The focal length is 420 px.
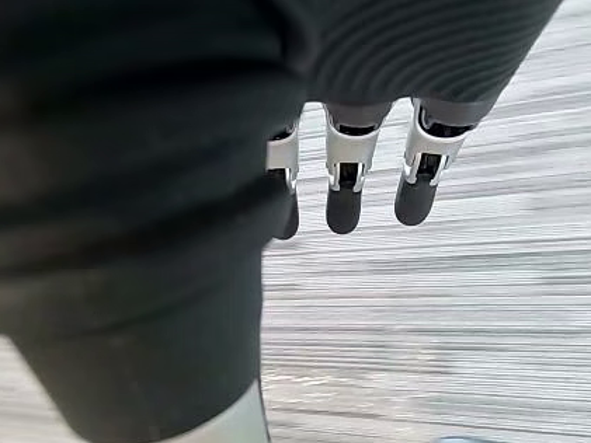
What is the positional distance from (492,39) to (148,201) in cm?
7.4

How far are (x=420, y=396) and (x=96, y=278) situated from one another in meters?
0.538

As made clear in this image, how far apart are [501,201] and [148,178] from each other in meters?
0.587

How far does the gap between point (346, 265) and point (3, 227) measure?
0.567 m

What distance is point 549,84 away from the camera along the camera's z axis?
1.943ft

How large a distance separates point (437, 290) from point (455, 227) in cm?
9.0

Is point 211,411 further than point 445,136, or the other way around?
point 445,136

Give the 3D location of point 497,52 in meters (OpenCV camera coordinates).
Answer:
(0.042, -0.035, 0.091)

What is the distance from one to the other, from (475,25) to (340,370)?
532 mm

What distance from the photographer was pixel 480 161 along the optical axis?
0.587 m

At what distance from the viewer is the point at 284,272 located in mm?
633

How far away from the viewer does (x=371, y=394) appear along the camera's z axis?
530 millimetres

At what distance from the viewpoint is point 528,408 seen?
46.9 centimetres

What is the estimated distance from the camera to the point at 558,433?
45.1 cm

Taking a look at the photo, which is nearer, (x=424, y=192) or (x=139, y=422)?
(x=139, y=422)

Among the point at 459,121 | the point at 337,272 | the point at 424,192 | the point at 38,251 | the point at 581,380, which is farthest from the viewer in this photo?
the point at 337,272

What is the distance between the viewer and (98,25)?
1.86 inches

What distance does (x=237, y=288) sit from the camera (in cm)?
6.4

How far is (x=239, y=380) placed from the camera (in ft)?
0.218

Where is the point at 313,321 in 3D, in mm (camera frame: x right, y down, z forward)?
(27, 144, 592)

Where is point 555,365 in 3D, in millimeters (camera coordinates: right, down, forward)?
(306, 169, 475)

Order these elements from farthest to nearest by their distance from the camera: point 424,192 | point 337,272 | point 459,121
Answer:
1. point 337,272
2. point 424,192
3. point 459,121

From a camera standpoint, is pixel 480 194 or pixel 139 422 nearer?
pixel 139 422
